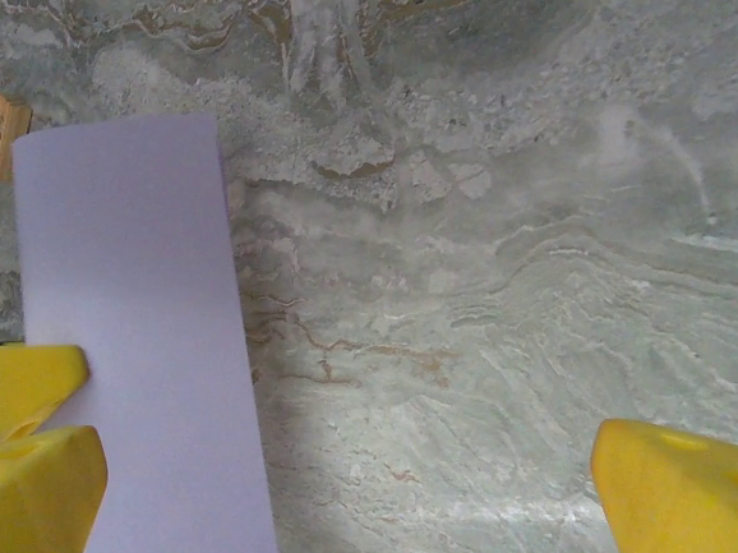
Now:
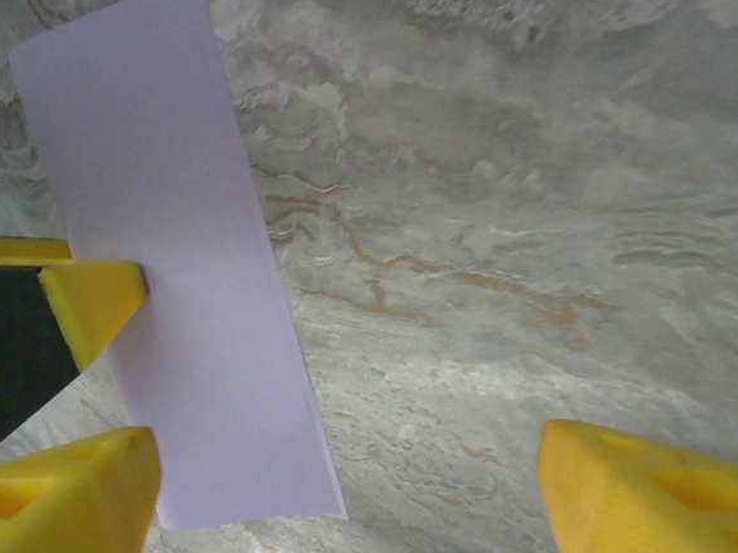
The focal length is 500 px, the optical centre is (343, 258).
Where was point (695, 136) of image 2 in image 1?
[473, 251]
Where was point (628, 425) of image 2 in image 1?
[481, 432]
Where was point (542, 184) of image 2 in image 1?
[407, 286]
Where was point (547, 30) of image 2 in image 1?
[395, 202]
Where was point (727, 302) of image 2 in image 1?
[509, 341]
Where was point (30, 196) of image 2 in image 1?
hidden
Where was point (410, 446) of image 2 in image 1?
[359, 482]
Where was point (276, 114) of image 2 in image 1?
[256, 258]
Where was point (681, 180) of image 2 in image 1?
[472, 275]
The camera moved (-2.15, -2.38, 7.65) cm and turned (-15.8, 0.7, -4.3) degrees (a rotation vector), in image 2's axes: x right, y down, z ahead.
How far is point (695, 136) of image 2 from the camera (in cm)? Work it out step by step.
In image 1: (473, 251)
Lens distortion: small
With the camera's turn undone = (473, 251) rotated by (15.8, -0.7, 4.3) degrees = (477, 119)
Shift in x = 477 - 695 = -218 px
Pixels from centre = 477 - 343 = 134 px
Depth = (focal length * move right - pixels from centre * move ahead) / shift = (500 * (-2.15) - 134 * 7.65) / (-218) = (-1075 - 1025.1) / (-218) = -2100.1 / (-218) = 9.6 cm
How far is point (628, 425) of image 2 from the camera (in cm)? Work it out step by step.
In image 1: (481, 432)
Lens distortion: small
With the camera's turn undone = (481, 432) rotated by (15.8, -0.7, 4.3) degrees = (459, 296)
Shift in x = 459 - 628 = -169 px
Pixels from centre = 459 - 343 = 116 px
Depth = (focal length * move right - pixels from centre * move ahead) / shift = (500 * (-2.15) - 116 * 7.65) / (-169) = (-1075 - 887.4) / (-169) = -1962.4 / (-169) = 11.6 cm
